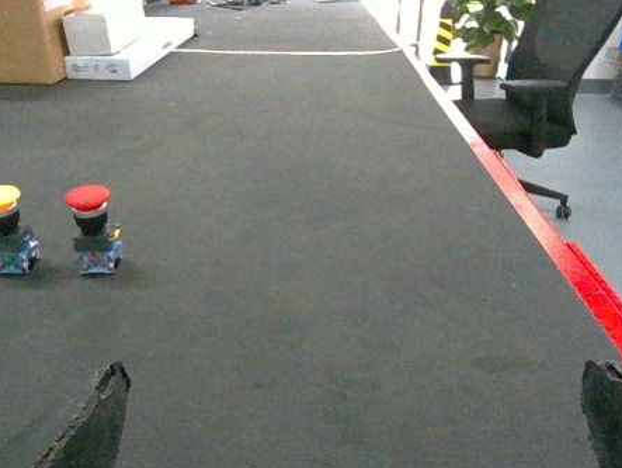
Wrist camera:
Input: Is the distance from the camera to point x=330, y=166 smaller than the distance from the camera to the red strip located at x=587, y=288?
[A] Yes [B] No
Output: B
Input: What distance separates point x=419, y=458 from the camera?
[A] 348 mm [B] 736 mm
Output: A
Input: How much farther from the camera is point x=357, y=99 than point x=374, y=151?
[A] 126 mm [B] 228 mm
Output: B
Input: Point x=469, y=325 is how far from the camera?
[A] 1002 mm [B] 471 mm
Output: B
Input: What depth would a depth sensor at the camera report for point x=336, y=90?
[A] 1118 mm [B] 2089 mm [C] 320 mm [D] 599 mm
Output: A
